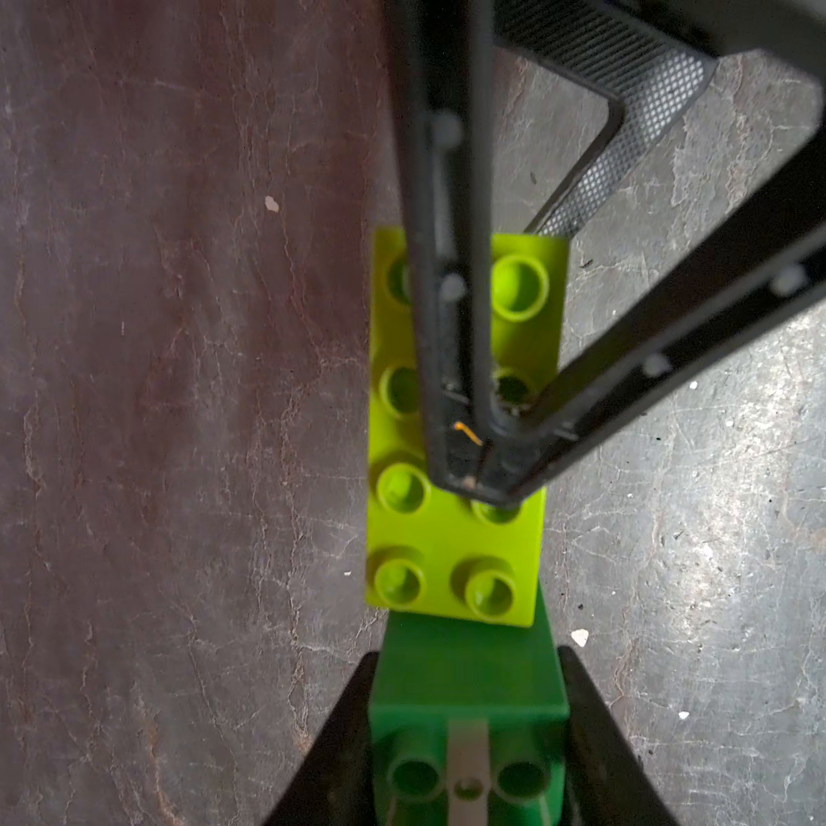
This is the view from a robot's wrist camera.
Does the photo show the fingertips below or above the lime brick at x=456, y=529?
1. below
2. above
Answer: 1
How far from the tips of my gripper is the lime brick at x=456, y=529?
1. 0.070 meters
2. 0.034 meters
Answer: 2
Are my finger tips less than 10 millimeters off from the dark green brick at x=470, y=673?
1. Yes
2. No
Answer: 2
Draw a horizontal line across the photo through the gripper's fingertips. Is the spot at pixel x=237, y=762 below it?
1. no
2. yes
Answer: 2
